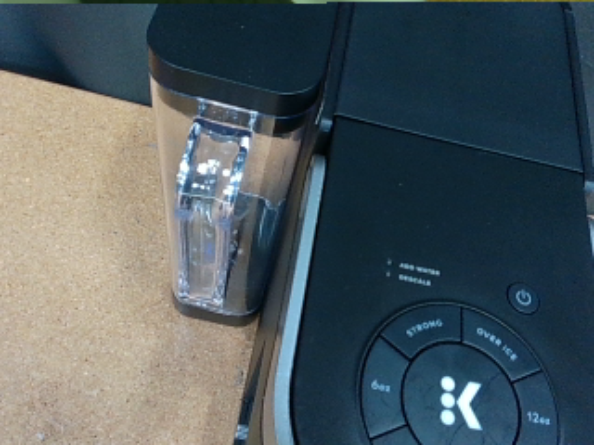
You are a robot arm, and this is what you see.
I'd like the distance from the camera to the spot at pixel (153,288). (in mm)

approx. 501 mm

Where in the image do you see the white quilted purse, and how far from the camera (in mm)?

I can't find the white quilted purse in this picture.

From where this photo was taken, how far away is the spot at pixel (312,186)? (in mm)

approx. 216 mm

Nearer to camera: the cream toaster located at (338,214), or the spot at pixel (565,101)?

I can't tell, because I don't see any cream toaster.

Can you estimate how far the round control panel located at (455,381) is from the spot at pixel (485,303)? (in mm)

approx. 32 mm

